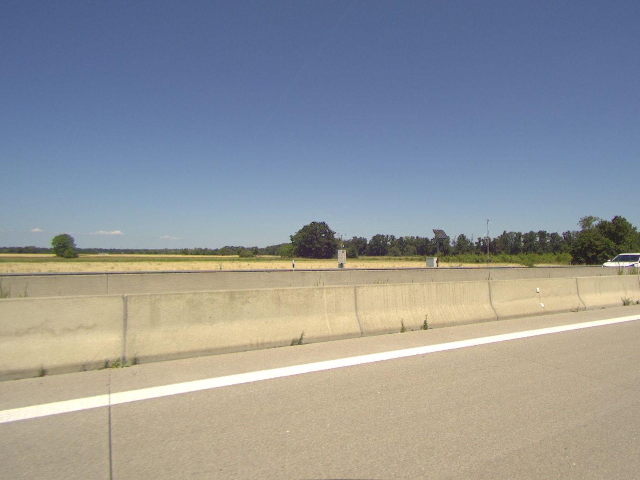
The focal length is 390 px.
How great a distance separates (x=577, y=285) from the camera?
33.4 feet

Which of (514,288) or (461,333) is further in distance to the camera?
(514,288)

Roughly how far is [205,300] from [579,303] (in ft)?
30.7

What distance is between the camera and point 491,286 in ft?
28.0

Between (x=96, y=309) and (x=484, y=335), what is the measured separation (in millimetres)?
5762

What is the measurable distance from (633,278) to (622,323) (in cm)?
546

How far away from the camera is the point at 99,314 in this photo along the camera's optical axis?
5049mm

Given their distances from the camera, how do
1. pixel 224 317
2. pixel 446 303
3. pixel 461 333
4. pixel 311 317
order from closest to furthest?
pixel 224 317 < pixel 311 317 < pixel 461 333 < pixel 446 303

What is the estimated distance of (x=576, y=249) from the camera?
215ft

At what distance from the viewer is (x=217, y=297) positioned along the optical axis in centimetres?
573

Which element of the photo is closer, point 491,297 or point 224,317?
point 224,317

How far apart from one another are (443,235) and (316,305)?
3061 cm

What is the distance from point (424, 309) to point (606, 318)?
433 cm

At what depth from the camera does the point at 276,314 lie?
610 centimetres

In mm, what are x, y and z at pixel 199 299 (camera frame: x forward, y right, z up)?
(5615, -1677, -792)

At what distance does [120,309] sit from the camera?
5.14 meters

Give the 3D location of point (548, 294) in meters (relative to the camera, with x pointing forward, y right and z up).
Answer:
(9.51, 5.72, -1.30)

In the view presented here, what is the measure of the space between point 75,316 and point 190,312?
131cm

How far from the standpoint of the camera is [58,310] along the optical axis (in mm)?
4870

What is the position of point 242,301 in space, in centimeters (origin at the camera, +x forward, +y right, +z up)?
(589, -114, -87)

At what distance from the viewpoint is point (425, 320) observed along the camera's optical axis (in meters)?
7.31

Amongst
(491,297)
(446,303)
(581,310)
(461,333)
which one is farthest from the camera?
(581,310)

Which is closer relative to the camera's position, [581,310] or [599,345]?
[599,345]
